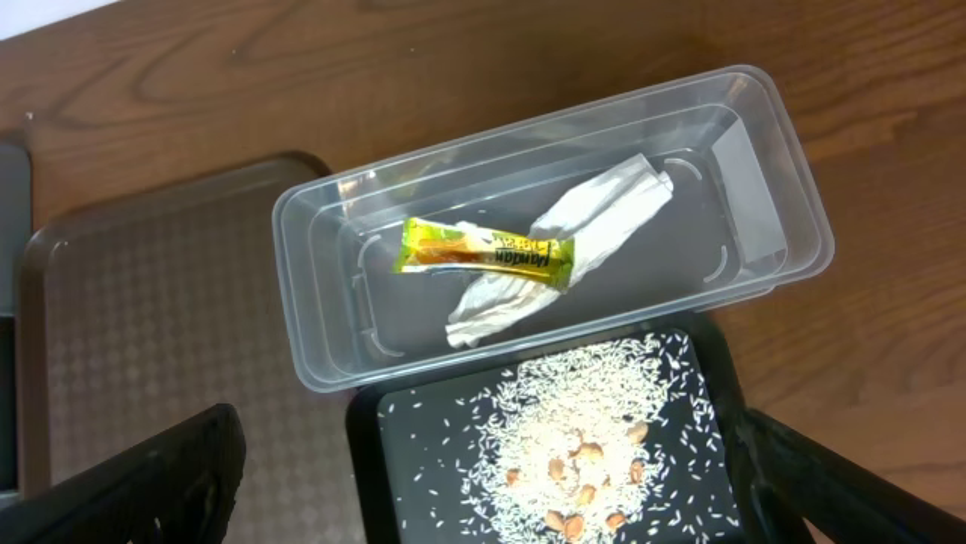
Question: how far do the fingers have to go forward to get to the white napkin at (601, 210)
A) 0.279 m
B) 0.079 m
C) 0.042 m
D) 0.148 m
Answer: A) 0.279 m

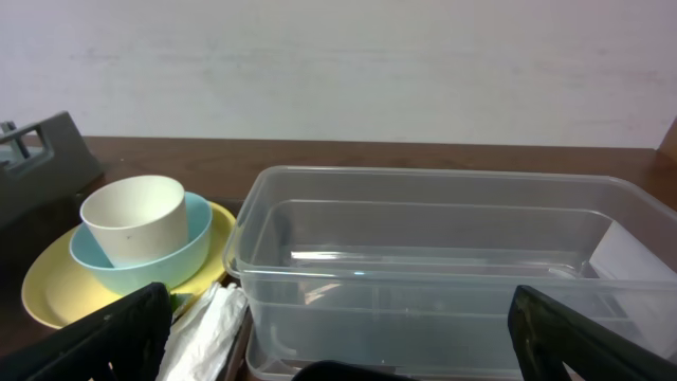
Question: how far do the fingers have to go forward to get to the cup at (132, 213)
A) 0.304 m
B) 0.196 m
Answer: B) 0.196 m

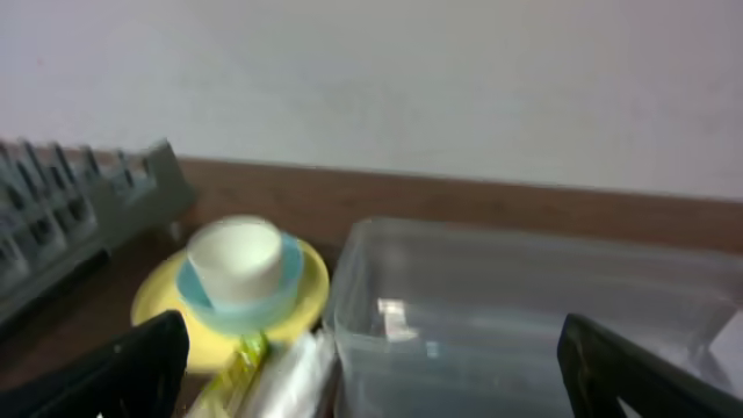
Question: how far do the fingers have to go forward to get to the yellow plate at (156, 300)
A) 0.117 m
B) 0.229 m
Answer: B) 0.229 m

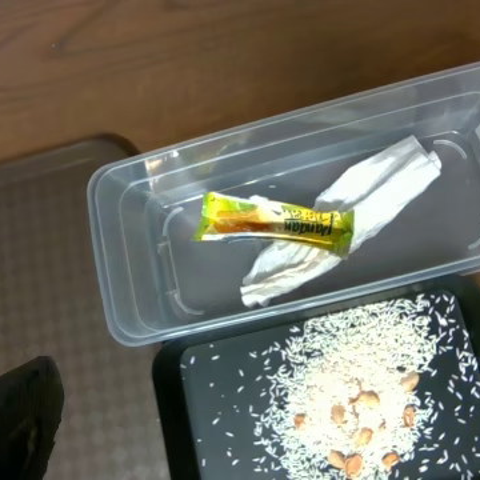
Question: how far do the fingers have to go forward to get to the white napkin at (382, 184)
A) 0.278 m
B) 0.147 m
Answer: A) 0.278 m

